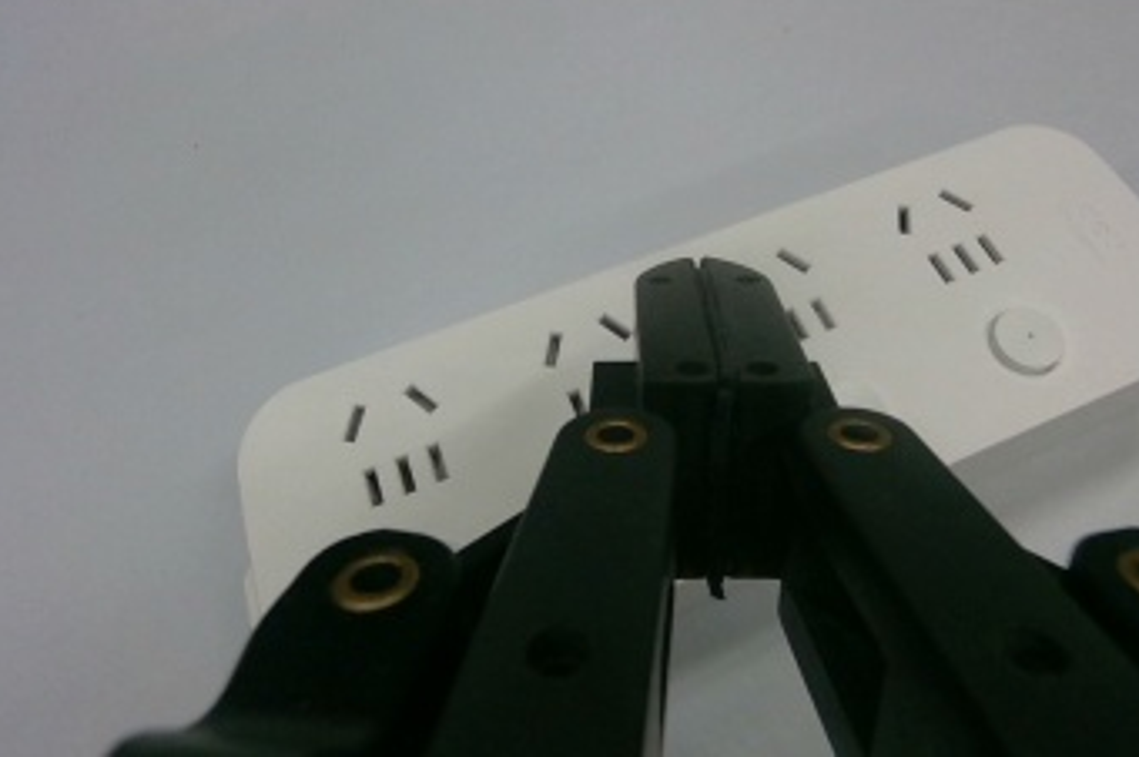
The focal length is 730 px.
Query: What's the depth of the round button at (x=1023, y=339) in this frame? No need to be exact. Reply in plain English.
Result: Approximately 15 centimetres.
